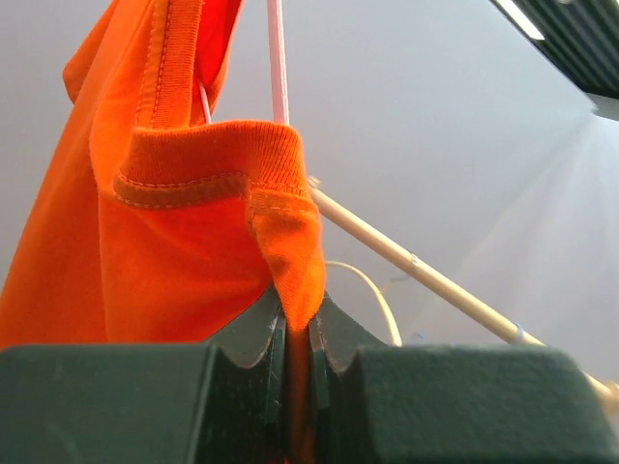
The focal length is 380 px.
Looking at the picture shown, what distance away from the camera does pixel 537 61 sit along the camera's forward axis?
844 mm

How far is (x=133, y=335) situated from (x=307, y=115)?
616mm

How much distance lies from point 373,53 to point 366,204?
0.966ft

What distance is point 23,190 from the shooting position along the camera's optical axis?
603 mm

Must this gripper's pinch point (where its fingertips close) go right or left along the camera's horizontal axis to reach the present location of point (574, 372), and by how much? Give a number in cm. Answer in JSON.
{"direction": "right", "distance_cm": 2.5}

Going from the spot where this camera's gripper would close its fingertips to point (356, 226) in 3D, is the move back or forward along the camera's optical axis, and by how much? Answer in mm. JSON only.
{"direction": "forward", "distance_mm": 427}

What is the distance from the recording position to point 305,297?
10.7 centimetres

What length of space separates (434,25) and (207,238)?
78.1 centimetres

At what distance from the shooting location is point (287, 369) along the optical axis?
0.099 meters

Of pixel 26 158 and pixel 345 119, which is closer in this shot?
pixel 26 158

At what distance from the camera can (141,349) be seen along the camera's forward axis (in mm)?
34

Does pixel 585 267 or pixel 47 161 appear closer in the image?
pixel 47 161

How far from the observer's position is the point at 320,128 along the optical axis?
72.3 cm

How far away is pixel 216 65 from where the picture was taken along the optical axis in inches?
7.22

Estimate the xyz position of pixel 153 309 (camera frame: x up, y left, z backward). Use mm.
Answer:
(-30, 60, -152)

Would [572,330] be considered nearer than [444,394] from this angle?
No

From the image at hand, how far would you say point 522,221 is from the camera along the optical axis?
1010mm

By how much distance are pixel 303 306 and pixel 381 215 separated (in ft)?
2.478

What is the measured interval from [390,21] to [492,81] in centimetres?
28.5

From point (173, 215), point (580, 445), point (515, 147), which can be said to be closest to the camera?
point (580, 445)

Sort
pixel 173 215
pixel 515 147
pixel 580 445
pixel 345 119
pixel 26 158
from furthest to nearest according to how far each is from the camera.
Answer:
pixel 515 147
pixel 345 119
pixel 26 158
pixel 173 215
pixel 580 445

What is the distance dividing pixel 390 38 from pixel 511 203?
541 mm

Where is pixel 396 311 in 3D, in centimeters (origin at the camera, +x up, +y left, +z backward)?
(-19.9, -24.5, -98.8)

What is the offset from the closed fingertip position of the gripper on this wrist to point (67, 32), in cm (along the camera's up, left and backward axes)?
(30.4, 32.9, -37.7)

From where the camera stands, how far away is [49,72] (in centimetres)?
54.2

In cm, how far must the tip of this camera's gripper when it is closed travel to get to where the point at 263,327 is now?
5.9

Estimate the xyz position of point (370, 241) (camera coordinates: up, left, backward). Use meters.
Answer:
(-0.009, -0.104, -0.573)
